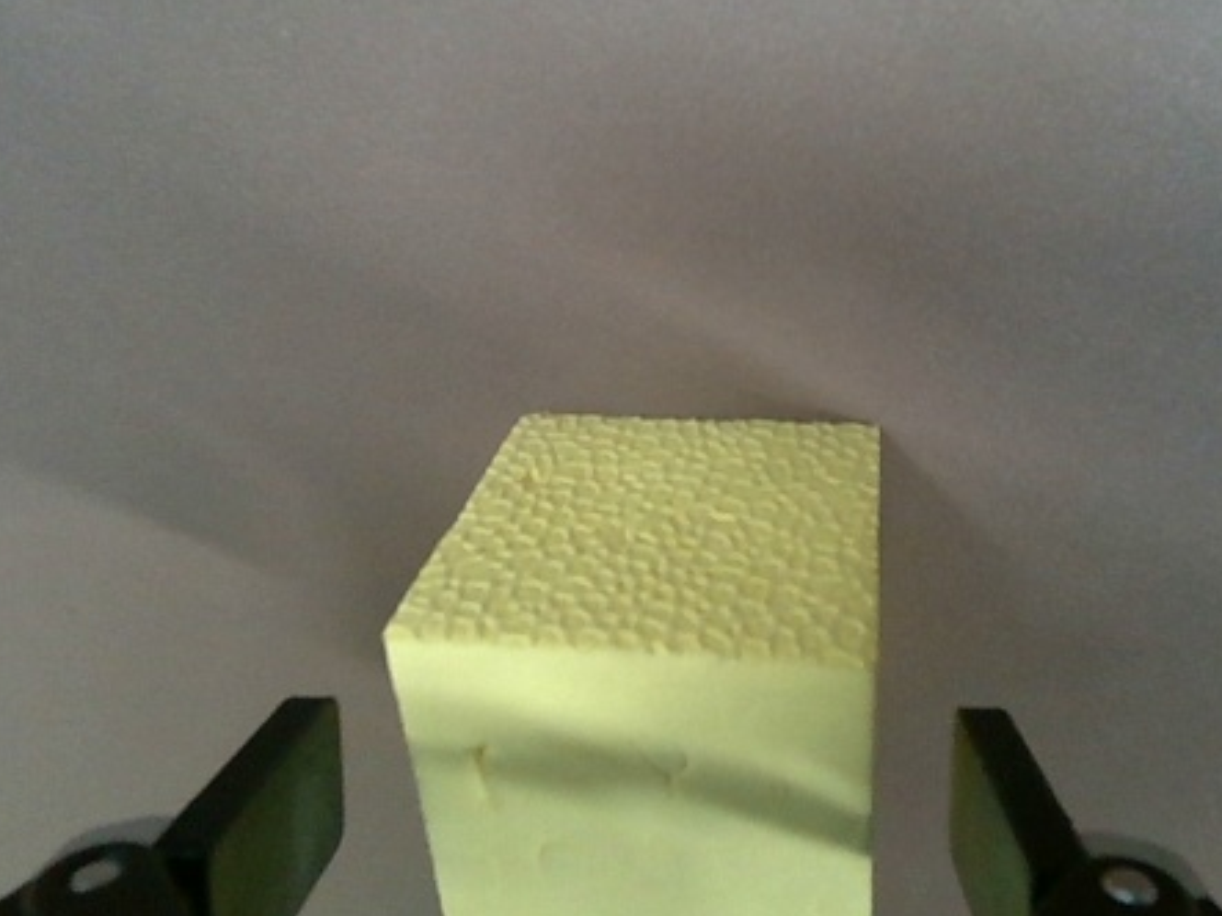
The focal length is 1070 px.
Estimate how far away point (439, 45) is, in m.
0.156
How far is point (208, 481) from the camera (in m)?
0.192
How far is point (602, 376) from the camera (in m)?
0.176
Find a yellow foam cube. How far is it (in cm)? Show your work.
Pixel: (635, 638)
Opposite edges: (402, 708), (871, 717)
Apparent span = √((871 − 402)² + (717 − 708)²) = 469 px
True span ≈ 5.7 cm
Depth = focal length × true span ÷ apparent span = 1070 × 5.7 ÷ 469 = 13.0 cm
